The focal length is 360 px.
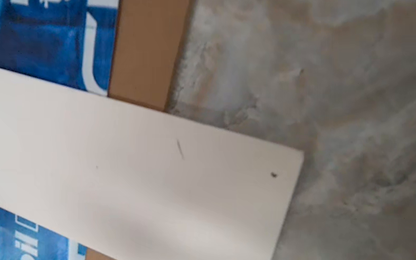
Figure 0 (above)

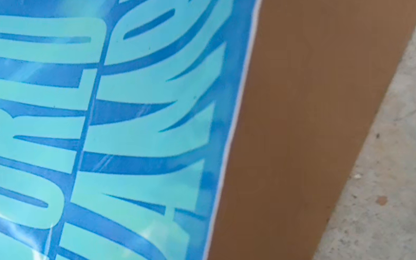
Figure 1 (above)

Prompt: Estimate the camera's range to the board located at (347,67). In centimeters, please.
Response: 16.7 cm

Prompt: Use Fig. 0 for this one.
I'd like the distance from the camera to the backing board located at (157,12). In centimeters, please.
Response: 11.4 cm

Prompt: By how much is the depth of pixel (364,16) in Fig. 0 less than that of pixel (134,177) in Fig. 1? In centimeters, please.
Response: 4.1 cm

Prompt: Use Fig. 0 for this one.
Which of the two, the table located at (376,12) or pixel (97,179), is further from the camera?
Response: pixel (97,179)

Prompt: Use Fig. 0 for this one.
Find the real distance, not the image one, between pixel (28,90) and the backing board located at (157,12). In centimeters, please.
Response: 5.5 cm

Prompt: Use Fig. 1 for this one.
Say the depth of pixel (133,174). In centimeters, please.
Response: 14.1 cm

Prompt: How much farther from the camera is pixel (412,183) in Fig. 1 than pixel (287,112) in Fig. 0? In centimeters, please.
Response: 4.5 cm

